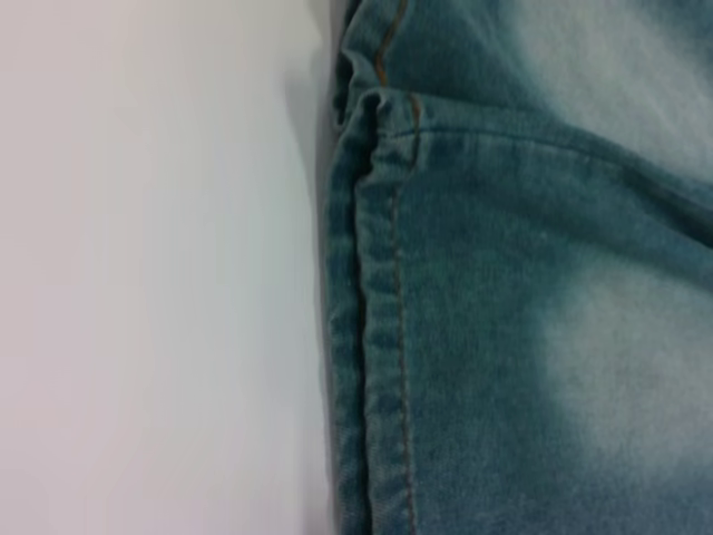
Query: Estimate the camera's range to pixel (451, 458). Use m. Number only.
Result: 0.218
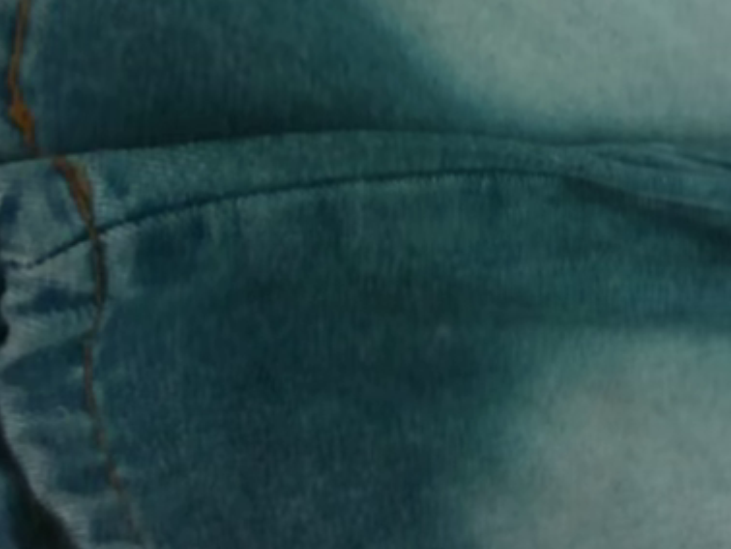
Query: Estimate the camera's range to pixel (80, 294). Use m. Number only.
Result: 0.175
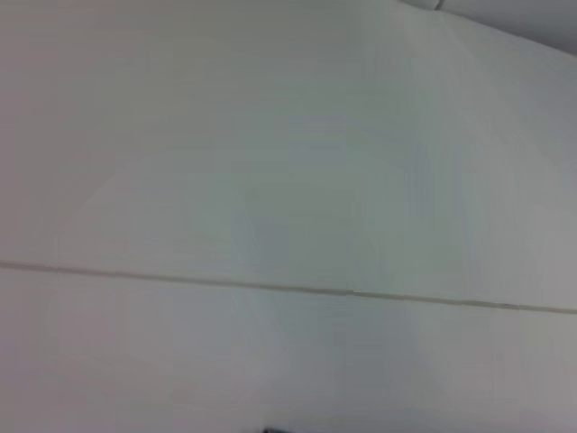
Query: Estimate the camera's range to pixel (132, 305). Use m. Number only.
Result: 0.311
